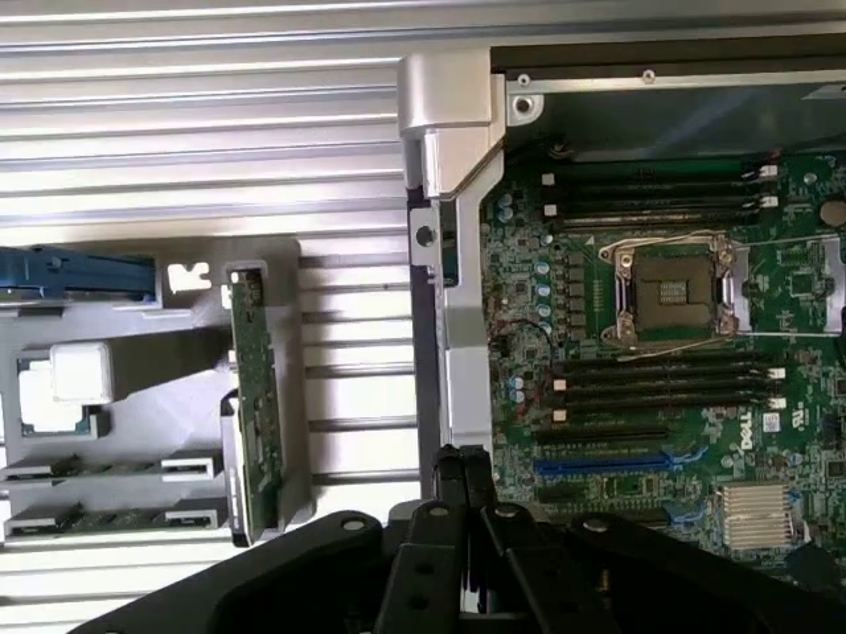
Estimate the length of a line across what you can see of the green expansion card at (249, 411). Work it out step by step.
Real size ≈ 16.2 cm
Edge pixels: (238, 270), (259, 536)
Size in pixels = √((259 - 238)² + (536 - 270)²) = 267 px
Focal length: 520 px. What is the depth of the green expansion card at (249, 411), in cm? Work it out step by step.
Distance from the camera = focal length × real size / size in pixels = 520 × 16.2 / 267 = 31.6 cm
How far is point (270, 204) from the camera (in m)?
0.373
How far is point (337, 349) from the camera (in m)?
0.378
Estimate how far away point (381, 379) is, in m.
0.378
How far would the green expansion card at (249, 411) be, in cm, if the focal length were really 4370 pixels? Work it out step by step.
Distance from the camera = focal length × real size / size in pixels = 4370 × 16.2 / 267 = 265.1 cm
